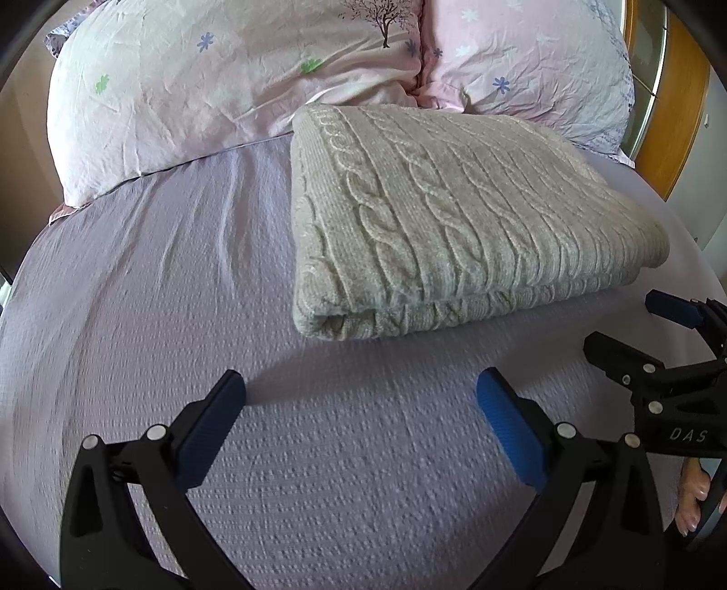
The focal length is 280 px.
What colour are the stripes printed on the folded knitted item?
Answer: It has no printed stripes; it is plain with a cable-knit texture.
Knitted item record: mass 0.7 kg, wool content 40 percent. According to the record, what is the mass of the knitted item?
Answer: The knitted item's mass is 0.7 kg.
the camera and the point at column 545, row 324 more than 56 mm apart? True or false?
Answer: true
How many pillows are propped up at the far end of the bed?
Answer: There are two pillows.
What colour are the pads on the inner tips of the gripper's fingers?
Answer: The pads are blue.
